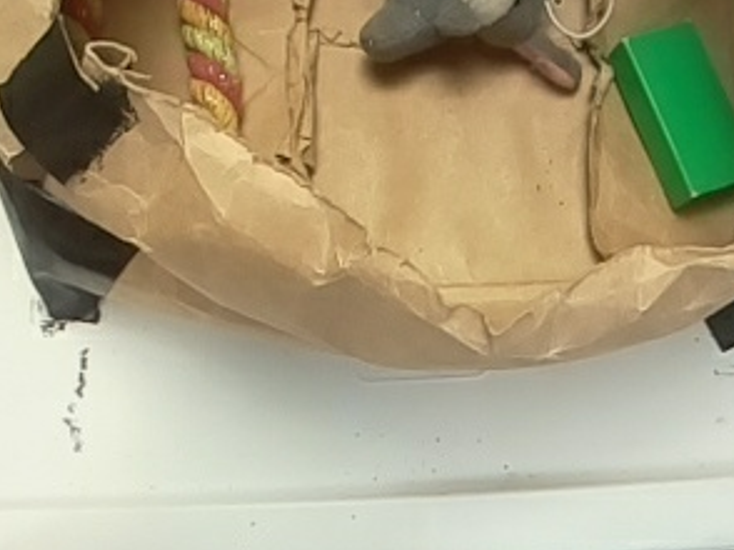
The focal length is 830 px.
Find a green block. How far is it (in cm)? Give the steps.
Pixel: (667, 83)
Edge pixels: (647, 34), (718, 191)
Size in the image = √((718 - 647)² + (191 - 34)²) = 172 px
Actual size ≈ 6.0 cm
Distance from the camera = focal length × actual size / size in the image = 830 × 6.0 / 172 = 29.0 cm
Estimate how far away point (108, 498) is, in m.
0.294
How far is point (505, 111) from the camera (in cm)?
29.8
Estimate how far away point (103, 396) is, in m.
0.297
